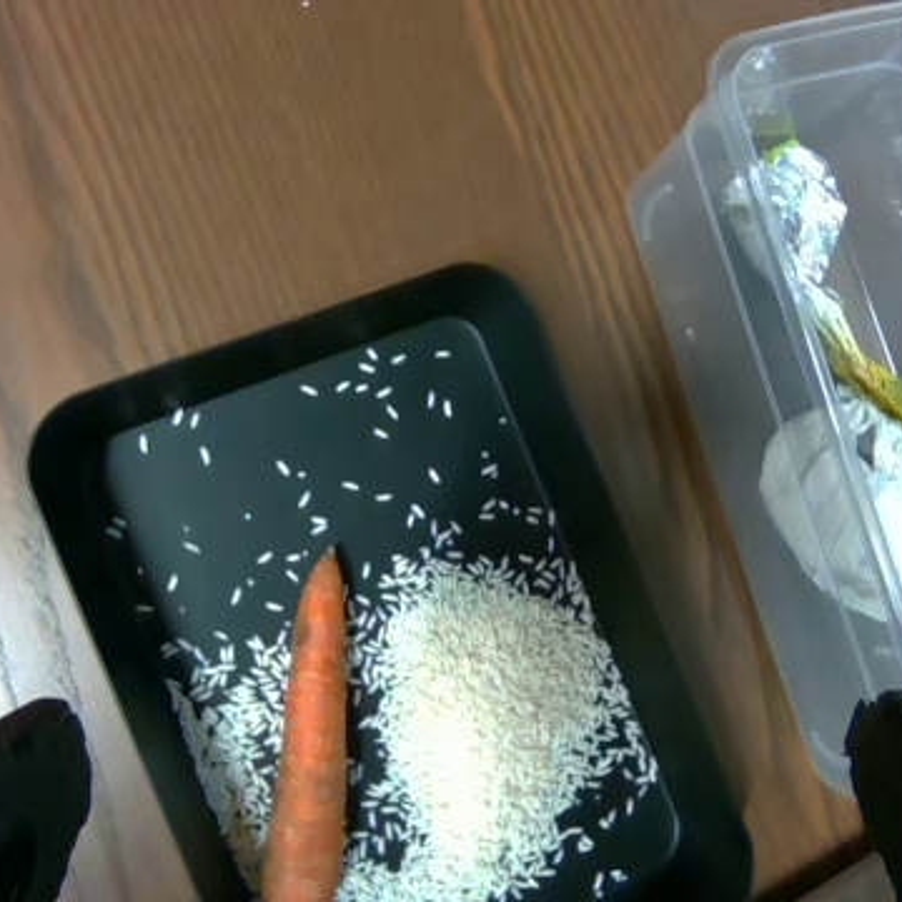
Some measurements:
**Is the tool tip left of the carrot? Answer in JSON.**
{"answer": false}

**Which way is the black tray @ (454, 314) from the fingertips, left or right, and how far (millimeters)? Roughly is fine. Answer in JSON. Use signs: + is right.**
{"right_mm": -4}

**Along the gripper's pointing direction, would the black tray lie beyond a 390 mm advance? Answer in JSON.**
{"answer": false}

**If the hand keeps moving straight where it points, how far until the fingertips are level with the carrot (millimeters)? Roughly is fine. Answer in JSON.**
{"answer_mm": 134}

